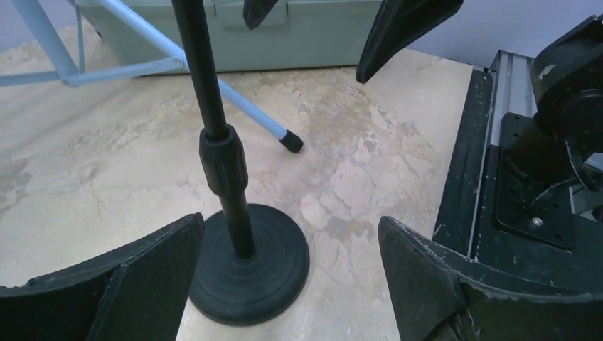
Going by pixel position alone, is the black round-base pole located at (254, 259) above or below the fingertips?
below
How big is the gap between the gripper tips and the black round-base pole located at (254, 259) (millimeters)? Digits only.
124
